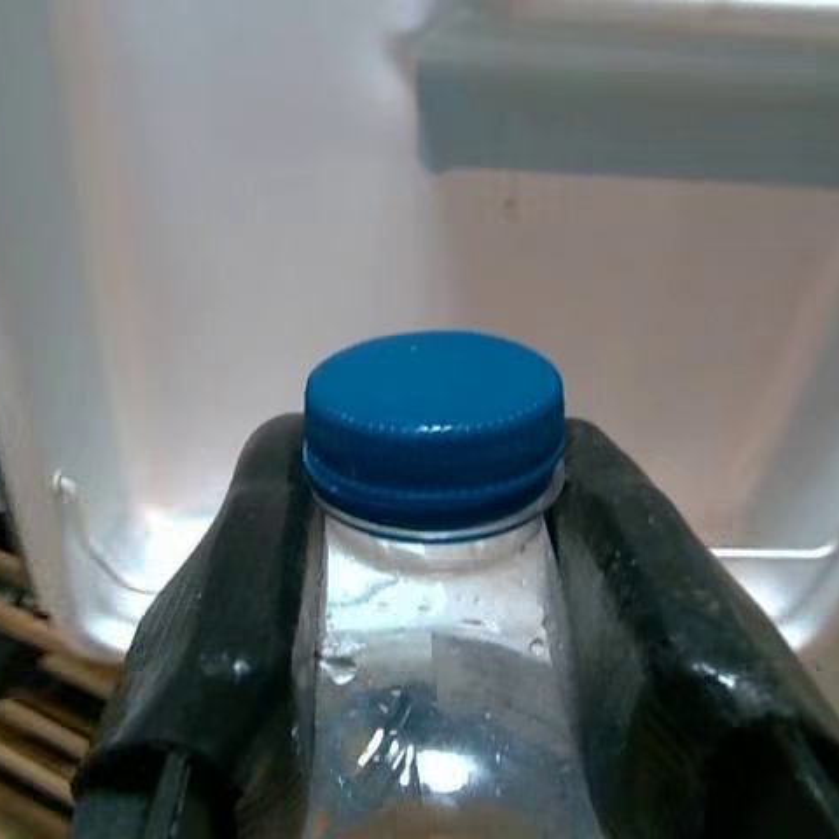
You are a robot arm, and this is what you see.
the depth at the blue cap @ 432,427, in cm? 6.7 centimetres.
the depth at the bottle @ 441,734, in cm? 7.4 centimetres.
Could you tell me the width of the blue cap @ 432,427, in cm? 2.7 centimetres.
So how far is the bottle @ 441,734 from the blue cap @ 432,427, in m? 0.033 metres.
